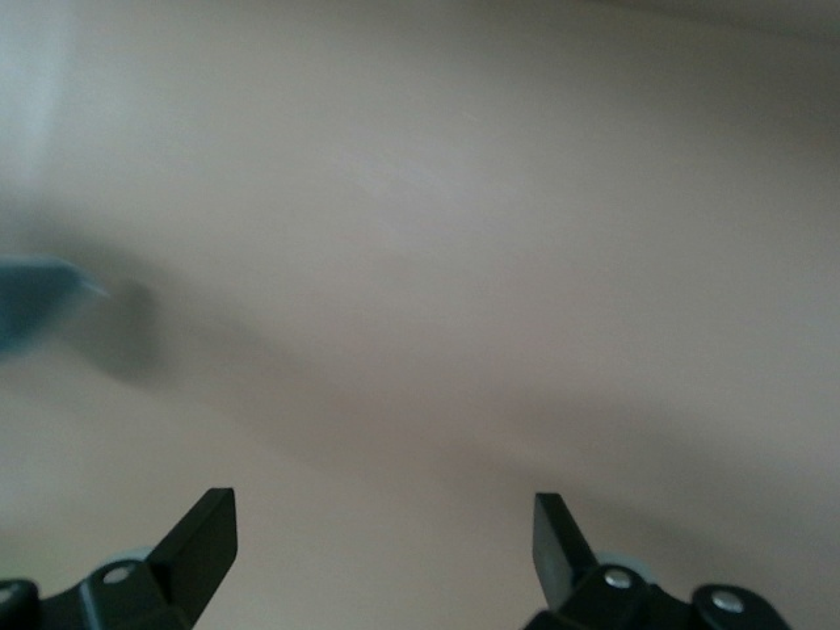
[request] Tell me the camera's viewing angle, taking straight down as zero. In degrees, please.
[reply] 17°.
